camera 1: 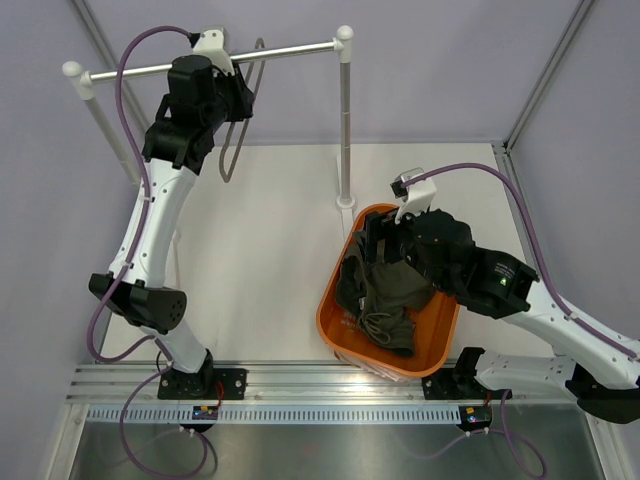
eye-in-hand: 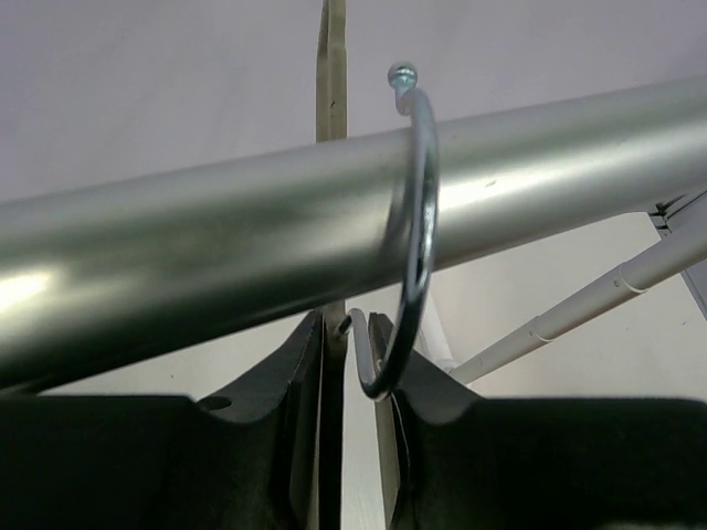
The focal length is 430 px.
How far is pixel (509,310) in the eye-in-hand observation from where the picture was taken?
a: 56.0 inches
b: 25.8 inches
b
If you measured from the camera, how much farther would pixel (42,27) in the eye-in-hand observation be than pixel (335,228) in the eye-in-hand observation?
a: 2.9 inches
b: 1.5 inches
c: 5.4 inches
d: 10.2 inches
d
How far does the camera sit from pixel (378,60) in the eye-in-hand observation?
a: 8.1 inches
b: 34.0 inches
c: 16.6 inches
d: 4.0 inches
c
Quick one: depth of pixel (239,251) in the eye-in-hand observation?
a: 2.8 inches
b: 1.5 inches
a
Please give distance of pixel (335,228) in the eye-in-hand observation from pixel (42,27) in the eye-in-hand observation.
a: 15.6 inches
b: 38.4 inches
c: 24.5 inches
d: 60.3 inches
a
